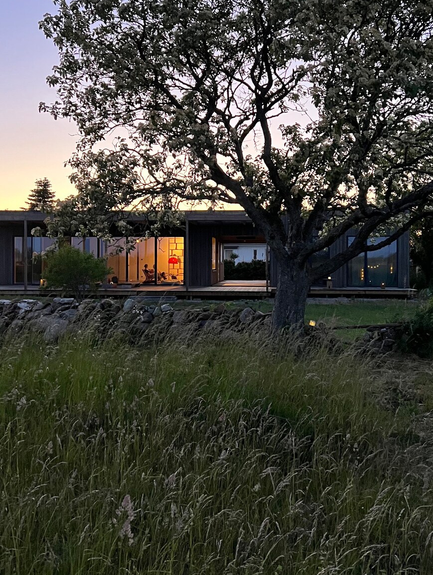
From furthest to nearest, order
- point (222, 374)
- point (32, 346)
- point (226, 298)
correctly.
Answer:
point (226, 298) → point (32, 346) → point (222, 374)

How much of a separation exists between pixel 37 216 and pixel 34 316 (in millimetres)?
13798

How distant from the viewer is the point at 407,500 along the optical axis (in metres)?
2.98

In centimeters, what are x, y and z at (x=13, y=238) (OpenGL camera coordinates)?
(-954, 235, -2451)

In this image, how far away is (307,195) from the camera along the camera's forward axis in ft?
25.2

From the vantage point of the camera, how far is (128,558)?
7.38ft

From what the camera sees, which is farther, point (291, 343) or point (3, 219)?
point (3, 219)

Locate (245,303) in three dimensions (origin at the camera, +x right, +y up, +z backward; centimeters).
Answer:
(91, -48, -1600)

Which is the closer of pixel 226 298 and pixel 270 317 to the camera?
pixel 270 317

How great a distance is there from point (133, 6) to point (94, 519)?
7.62m

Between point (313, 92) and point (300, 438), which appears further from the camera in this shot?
point (313, 92)

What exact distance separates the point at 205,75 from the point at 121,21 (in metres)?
1.58

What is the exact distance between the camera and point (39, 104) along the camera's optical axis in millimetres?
8543

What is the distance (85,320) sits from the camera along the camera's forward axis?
6686 millimetres

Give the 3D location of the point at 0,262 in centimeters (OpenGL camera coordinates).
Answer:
(-1018, 120, -2468)

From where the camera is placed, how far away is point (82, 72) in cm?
868

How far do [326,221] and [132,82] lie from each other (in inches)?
165

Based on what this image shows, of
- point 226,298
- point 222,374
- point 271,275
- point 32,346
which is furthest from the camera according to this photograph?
point 271,275

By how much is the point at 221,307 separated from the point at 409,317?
3841 millimetres

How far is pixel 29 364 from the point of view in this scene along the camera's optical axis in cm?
471

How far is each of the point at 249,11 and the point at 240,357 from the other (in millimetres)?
5316

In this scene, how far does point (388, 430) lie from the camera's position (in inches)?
165

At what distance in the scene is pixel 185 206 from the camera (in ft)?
31.9
